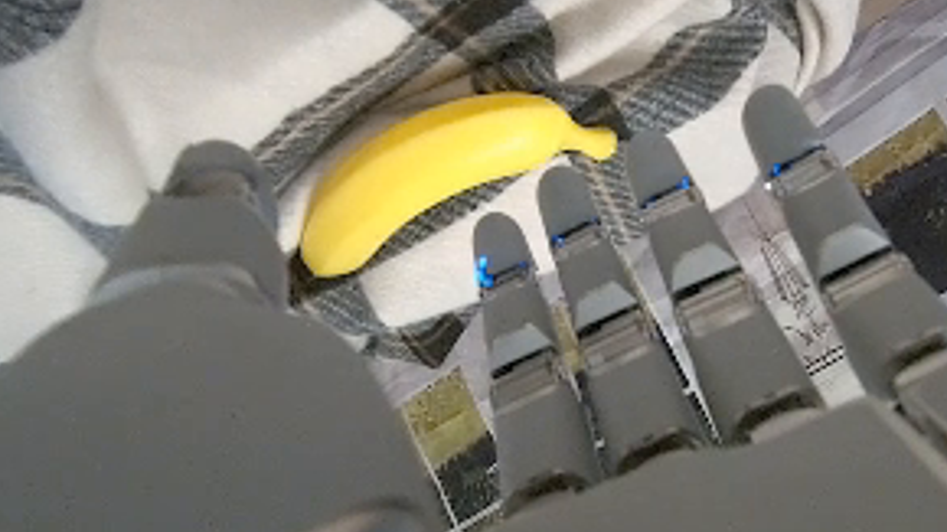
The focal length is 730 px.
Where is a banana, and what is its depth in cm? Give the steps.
Pixel: (484, 138)
Edge pixels: (303, 228), (566, 111)
Apparent size = √((566 − 303)² + (228 − 111)²) = 288 px
Real size ≈ 13.4 cm
Distance = focal length × real size / apparent size = 730 × 13.4 / 288 = 34.0 cm
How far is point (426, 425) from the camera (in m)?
0.72
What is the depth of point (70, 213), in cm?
24.6
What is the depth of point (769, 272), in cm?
61.0
